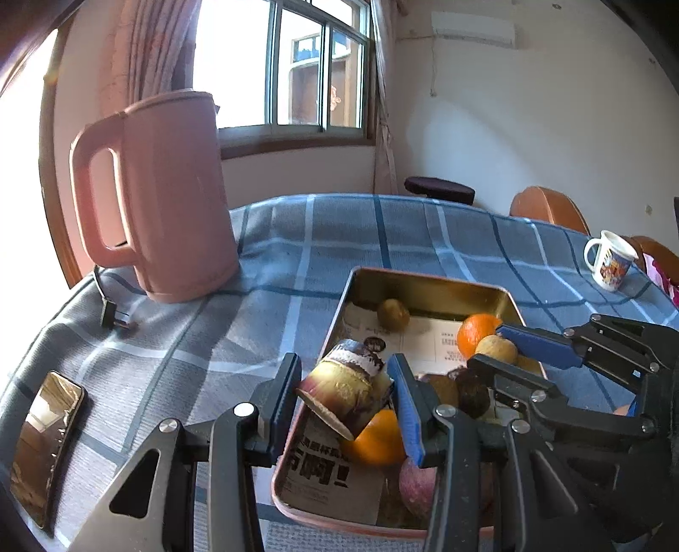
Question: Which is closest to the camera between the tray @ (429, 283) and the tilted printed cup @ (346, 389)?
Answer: The tilted printed cup.

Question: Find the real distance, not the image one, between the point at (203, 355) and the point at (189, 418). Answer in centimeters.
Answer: 6.0 centimeters.

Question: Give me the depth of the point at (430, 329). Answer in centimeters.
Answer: 23.0 centimeters.

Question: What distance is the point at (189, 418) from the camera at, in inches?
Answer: 5.6 inches.

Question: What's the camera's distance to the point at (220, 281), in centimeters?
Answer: 27.9 centimeters.

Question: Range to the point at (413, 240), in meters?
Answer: 0.358 meters.

